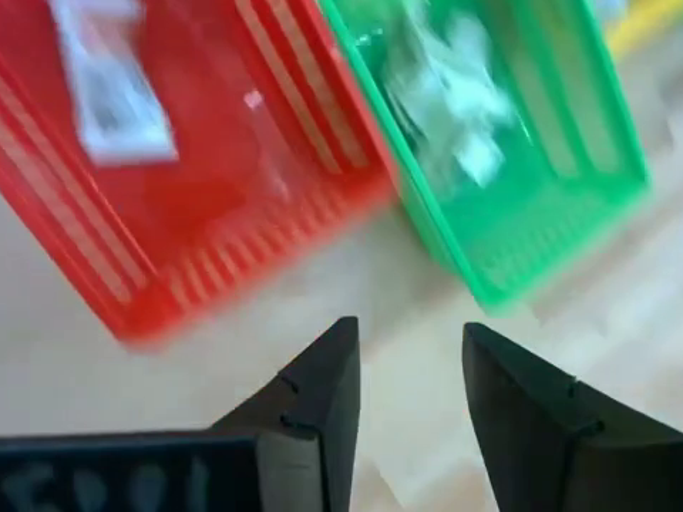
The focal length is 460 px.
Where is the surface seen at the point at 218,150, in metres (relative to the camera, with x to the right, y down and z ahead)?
(-0.055, -0.047, 0.211)

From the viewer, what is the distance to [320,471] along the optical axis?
0.061m

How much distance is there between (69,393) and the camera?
0.212 m

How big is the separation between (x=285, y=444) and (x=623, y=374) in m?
0.376

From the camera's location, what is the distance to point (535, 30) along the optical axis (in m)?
0.229

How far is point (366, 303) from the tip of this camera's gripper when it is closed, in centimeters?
15.1

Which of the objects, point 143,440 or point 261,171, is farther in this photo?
point 261,171

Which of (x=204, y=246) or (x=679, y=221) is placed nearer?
(x=204, y=246)

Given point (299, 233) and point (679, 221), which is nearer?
point (299, 233)

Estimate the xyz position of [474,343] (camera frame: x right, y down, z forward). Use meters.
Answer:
(0.027, 0.018, 0.092)

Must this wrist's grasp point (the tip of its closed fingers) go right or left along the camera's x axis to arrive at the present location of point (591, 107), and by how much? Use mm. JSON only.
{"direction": "right", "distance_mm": 109}

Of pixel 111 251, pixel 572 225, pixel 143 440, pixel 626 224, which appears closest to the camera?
pixel 143 440

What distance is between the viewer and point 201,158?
0.210 m

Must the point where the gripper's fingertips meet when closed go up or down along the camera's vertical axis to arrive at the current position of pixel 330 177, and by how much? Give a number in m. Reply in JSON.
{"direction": "up", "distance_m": 0.056}

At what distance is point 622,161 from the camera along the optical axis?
225 millimetres

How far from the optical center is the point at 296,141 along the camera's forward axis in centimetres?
21.4

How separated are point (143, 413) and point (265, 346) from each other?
6.4 cm

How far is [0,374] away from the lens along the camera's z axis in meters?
0.203

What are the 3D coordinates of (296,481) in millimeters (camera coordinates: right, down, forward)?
(-5, 24, 49)

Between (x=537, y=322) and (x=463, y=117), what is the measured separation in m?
0.156

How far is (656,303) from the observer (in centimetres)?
34.5

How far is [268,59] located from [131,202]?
0.278 ft

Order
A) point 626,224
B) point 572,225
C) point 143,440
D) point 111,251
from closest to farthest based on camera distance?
point 143,440 < point 111,251 < point 572,225 < point 626,224

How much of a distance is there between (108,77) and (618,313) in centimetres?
35.1

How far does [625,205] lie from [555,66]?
8.0cm

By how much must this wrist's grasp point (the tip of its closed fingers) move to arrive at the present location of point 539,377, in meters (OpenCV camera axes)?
(0.015, 0.000, -0.034)

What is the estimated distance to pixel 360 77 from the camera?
16.5cm
